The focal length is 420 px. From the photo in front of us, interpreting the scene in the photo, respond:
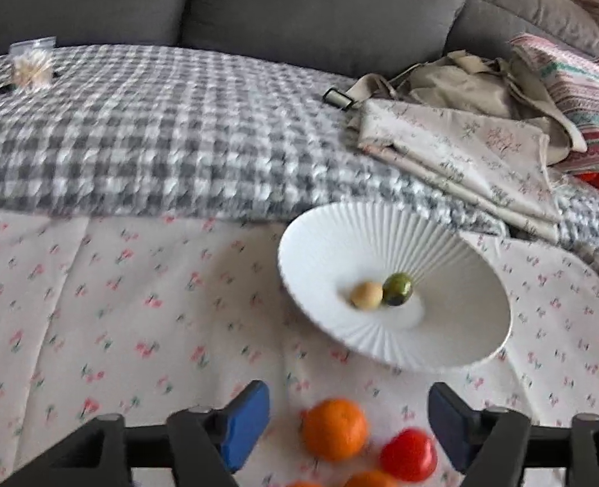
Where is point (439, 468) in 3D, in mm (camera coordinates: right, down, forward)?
(97, 158, 253)

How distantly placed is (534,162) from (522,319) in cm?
31.4

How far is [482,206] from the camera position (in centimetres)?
49.8

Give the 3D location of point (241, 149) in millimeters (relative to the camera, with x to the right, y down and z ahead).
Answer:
(-65, -103, 448)

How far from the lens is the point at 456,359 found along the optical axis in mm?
294

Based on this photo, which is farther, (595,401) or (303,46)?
(303,46)

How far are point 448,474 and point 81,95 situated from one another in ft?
1.923

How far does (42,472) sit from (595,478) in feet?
0.347

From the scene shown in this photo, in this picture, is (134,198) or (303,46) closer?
(134,198)

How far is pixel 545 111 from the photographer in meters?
0.616

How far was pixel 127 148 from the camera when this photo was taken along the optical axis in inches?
16.36

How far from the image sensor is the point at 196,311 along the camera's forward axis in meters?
0.332

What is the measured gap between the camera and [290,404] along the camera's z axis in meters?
0.279

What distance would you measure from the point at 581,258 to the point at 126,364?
55.9 centimetres

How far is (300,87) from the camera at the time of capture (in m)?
0.723

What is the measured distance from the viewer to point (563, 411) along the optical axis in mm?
302

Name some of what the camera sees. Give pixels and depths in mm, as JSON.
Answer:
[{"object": "red fruit", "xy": [407, 454], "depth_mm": 235}]

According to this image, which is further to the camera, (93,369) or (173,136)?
(173,136)
